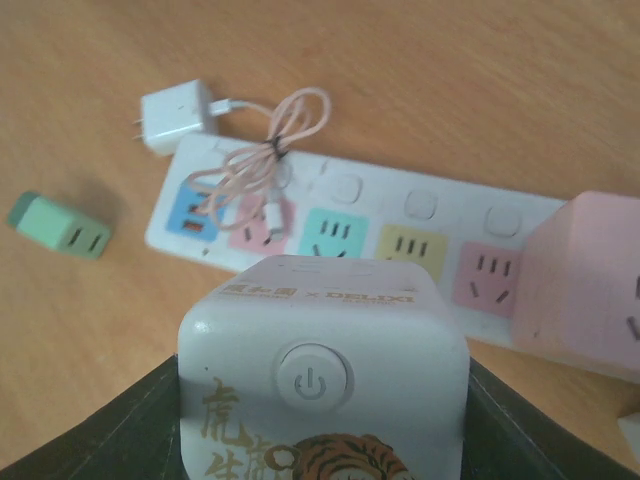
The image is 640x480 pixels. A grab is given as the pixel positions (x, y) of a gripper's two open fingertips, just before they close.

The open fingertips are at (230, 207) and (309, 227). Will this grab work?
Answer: No

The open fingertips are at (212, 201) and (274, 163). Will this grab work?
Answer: No

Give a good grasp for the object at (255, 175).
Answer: [[237, 146], [302, 167]]

